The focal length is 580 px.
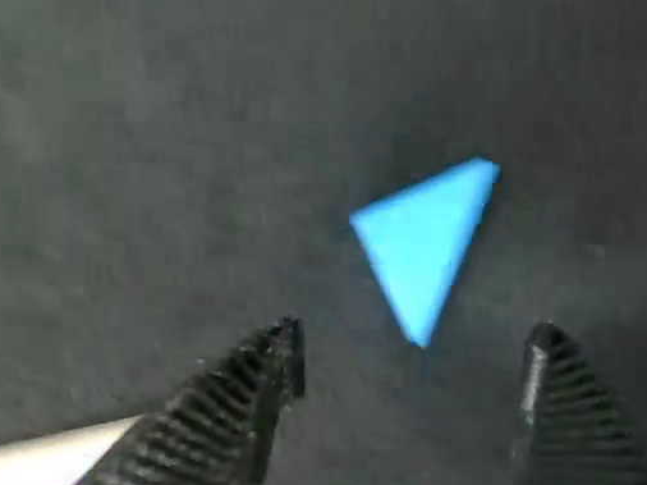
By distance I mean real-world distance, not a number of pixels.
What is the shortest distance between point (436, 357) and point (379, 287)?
25 mm

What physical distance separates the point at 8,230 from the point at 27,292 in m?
0.018

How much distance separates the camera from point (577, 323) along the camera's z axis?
5.89 inches

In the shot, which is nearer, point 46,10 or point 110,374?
point 46,10

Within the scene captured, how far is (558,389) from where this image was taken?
0.329 feet

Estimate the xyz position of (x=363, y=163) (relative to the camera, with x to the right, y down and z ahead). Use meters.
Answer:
(0.010, -0.020, 0.145)

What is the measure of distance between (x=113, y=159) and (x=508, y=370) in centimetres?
11.8

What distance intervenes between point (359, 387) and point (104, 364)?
2.88 inches

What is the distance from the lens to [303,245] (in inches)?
5.99

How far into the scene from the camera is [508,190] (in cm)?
14.3

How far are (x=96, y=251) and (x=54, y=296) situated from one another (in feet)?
0.062

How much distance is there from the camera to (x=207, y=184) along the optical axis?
5.93 inches

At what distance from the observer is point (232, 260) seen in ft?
0.509

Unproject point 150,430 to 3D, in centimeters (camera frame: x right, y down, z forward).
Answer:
(-2.8, 3.0, 9.4)

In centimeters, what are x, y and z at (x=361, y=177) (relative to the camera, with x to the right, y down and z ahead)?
(1.0, -1.6, 14.6)

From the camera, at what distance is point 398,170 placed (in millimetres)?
145

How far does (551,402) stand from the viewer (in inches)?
3.83

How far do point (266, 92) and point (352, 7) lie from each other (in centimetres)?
2.8

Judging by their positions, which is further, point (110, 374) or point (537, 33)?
point (110, 374)

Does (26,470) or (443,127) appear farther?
(26,470)

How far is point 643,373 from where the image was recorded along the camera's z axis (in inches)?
5.96
